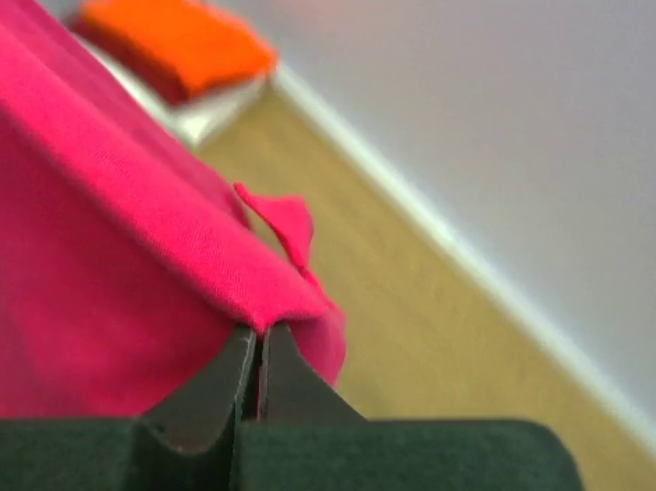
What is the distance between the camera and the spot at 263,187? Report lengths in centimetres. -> Roughly 74.6 centimetres.
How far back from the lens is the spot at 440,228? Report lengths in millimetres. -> Roughly 786 millimetres.
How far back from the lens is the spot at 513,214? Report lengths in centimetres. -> Roughly 70.6 centimetres.
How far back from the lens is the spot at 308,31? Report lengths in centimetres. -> Roughly 83.1 centimetres.
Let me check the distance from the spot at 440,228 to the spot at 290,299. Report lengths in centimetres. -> Roughly 67.1 centimetres.
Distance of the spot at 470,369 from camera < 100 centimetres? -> Yes.
